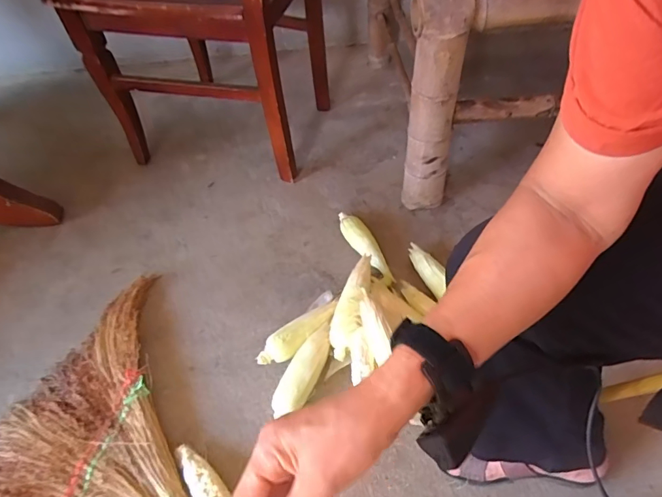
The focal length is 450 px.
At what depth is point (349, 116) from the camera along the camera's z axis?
4.162 feet

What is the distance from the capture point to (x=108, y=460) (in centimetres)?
70.4

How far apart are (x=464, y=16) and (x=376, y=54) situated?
0.691m

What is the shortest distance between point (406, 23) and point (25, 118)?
99.0 cm

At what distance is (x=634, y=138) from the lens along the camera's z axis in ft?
0.860

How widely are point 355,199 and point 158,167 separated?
49.4cm

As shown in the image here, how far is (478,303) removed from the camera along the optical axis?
0.313 meters

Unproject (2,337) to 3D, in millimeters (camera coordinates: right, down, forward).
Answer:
(-604, 165, 885)

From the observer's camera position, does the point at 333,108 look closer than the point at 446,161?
No

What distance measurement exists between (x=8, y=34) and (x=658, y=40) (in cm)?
158.8

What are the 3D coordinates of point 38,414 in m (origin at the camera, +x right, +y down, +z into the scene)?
(-0.458, 0.262, 0.751)

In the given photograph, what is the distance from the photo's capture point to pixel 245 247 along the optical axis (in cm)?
99.4

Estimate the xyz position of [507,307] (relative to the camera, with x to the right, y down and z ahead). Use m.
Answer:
(0.128, 0.042, 0.316)

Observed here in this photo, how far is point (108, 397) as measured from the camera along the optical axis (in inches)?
30.21

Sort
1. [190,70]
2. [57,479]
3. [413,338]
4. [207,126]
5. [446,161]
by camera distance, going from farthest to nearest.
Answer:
[190,70] → [207,126] → [446,161] → [57,479] → [413,338]

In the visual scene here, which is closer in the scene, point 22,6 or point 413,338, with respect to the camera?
point 413,338

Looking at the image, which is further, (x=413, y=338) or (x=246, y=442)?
(x=246, y=442)

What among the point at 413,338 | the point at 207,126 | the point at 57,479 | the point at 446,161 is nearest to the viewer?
the point at 413,338

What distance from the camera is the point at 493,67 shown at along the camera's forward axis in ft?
4.379

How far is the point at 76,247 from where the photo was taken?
1013mm

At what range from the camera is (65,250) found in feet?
3.307

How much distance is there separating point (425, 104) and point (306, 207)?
0.383 meters

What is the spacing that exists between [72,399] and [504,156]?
104.2 centimetres
